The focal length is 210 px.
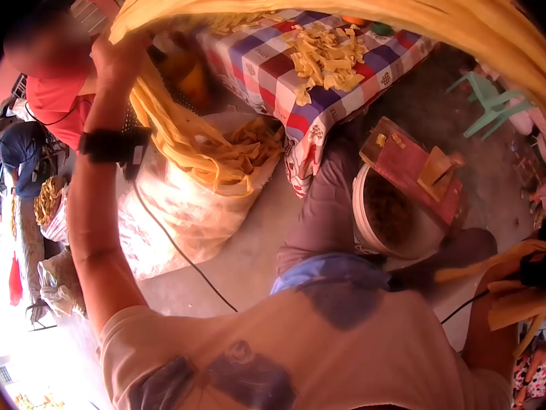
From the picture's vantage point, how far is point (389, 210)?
691mm

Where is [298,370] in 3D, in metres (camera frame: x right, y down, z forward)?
(0.020, 0.136, 0.133)

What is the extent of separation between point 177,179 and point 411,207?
2.634 ft

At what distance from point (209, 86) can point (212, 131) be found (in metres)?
0.564

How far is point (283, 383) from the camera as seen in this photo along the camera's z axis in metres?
0.119

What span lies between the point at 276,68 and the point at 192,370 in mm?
592

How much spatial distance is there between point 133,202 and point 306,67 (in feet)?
2.476

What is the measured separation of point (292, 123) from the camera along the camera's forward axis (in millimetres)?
566

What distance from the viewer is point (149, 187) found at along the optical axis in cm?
63.7

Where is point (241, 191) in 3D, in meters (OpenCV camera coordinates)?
(-0.091, -0.040, 0.600)

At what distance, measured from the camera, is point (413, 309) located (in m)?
0.202

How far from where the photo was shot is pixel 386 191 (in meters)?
0.716

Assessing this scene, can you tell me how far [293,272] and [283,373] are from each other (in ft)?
1.055

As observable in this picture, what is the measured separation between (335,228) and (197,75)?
87.8 centimetres

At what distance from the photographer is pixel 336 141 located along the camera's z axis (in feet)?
1.857

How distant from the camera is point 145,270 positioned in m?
0.749

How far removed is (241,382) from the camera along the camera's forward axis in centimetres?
11.6

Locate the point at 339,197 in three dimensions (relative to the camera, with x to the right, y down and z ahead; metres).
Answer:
(0.173, -0.021, 0.529)
